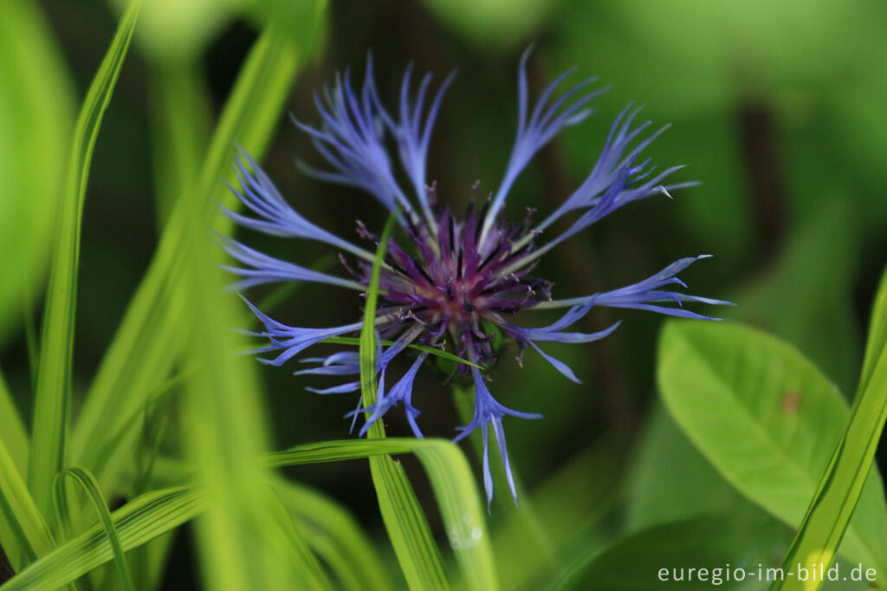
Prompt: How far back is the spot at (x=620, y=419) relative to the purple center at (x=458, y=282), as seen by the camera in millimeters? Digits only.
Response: 69

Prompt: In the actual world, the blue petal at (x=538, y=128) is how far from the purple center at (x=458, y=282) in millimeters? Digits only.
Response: 31

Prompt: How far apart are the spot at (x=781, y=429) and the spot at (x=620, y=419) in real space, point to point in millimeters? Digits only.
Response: 66

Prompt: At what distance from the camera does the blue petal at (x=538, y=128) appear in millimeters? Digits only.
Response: 158

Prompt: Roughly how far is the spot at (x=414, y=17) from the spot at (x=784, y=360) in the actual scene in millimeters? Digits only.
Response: 100

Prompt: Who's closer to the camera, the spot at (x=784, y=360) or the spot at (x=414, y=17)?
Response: spot at (x=784, y=360)

